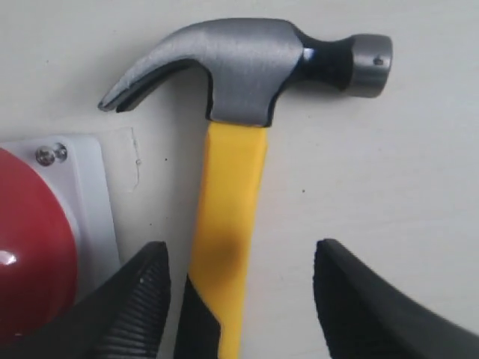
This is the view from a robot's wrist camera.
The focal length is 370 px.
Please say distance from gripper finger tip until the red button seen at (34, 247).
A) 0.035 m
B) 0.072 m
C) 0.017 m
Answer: B
